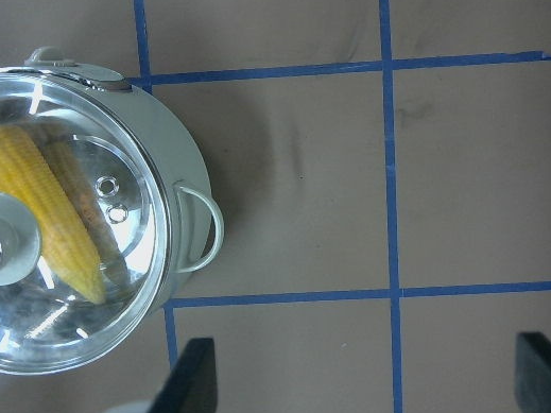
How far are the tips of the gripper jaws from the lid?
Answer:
35.7 cm
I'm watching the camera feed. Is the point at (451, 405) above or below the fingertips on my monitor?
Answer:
below
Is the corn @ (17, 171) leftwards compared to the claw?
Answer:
yes
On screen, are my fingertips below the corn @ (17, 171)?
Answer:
yes
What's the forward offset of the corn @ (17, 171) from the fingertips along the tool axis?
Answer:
26.1 cm
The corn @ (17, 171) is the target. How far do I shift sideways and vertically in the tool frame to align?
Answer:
left 27.5 cm, up 2.8 cm
